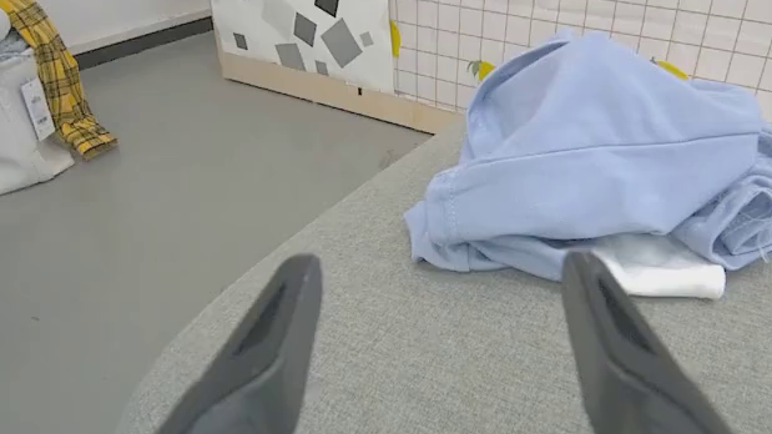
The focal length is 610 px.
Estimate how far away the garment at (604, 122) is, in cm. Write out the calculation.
Physical span ~ 10.4 cm
Edge pixels: (600, 37), (611, 235)
Apparent span = sqrt((611 - 600)**2 + (235 - 37)**2) = 198 px
Depth = focal length * physical span / apparent span = 610 * 10.4 / 198 = 32.0 cm
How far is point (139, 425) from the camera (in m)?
0.312
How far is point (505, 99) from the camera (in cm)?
35.2
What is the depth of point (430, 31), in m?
1.222
